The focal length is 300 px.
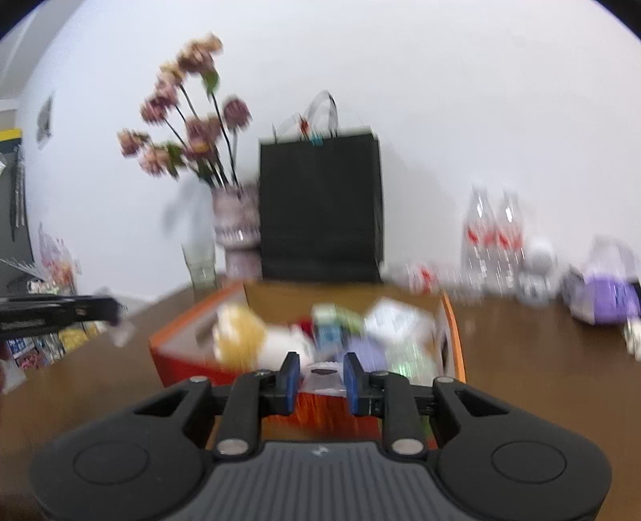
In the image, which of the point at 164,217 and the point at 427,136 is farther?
the point at 164,217

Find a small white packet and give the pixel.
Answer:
[323,375]

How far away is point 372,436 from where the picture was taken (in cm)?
24.9

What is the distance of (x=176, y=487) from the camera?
1.57 inches

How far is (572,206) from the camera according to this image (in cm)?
47.7

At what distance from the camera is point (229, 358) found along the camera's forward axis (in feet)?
1.020

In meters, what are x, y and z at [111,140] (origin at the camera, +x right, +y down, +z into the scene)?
(-0.871, -0.618, 0.892)

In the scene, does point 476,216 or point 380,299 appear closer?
point 380,299

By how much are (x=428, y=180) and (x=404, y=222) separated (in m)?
0.112

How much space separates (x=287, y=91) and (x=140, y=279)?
2.979 feet

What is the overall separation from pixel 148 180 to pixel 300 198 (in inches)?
26.57

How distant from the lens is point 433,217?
0.618 meters

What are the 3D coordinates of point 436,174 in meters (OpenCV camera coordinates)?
(0.250, -0.250, 0.583)

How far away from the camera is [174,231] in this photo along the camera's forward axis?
0.906 meters

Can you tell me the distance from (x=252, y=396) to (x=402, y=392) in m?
0.044

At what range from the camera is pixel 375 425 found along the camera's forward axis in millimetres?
242

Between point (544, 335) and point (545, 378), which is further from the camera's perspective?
point (544, 335)

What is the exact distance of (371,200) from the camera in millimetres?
537
